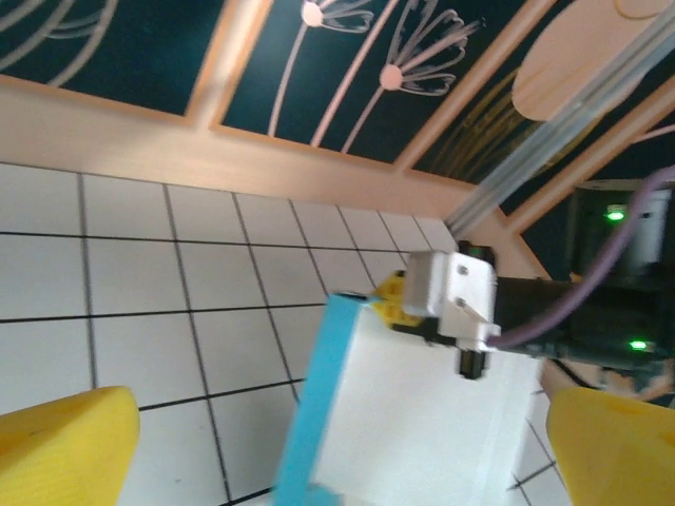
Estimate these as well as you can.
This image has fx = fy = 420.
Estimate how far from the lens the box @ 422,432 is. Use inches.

14.1 in

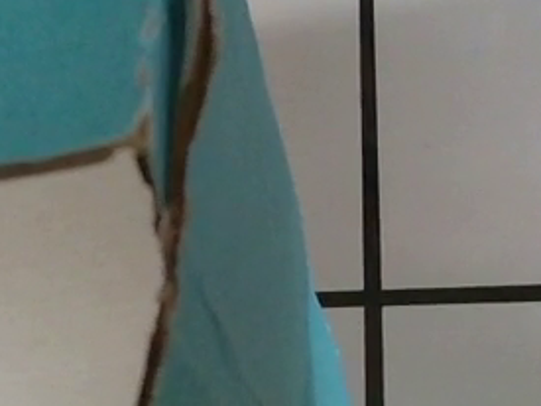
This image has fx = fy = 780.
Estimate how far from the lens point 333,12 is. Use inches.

8.7 in

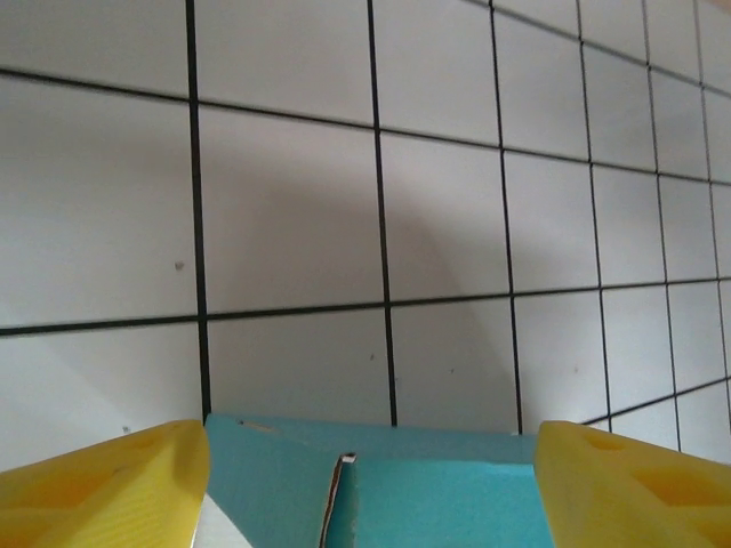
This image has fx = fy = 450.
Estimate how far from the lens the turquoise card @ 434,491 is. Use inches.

4.7 in

